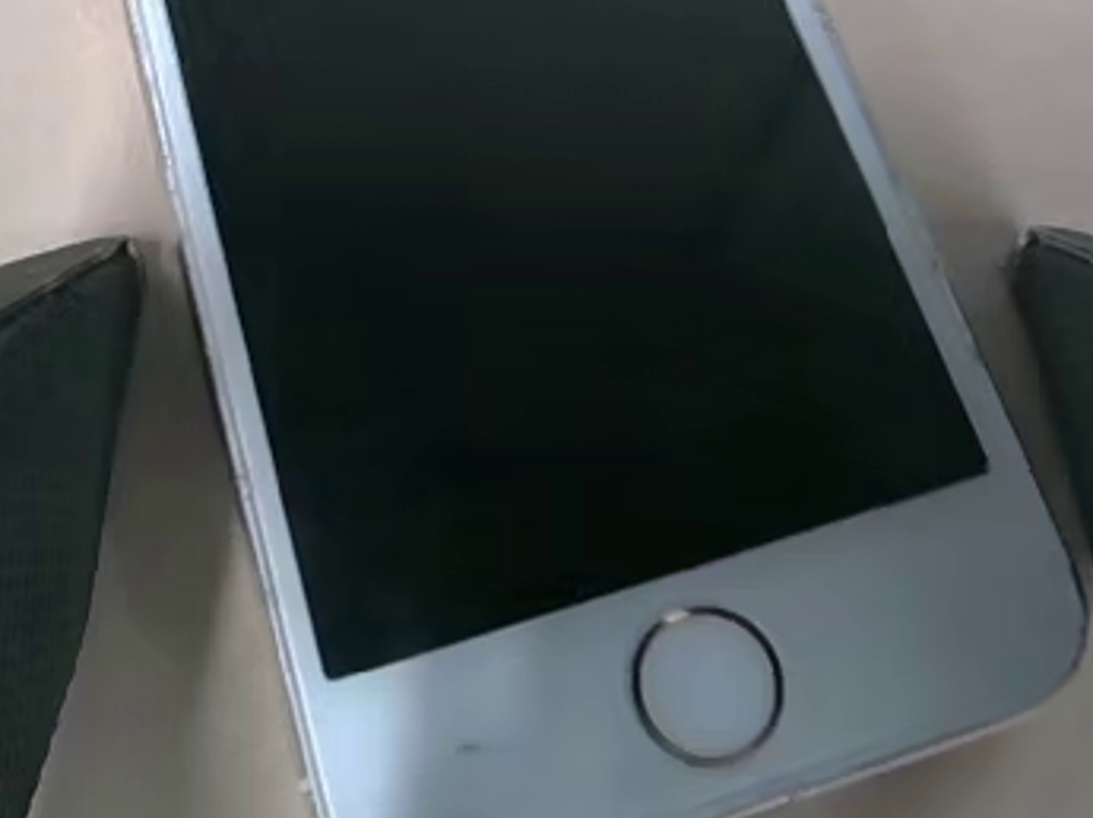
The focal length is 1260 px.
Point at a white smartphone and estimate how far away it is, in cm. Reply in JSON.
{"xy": [654, 531], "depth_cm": 8.7}
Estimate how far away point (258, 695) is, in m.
0.092
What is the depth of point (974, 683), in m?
0.083
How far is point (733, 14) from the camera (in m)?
0.102
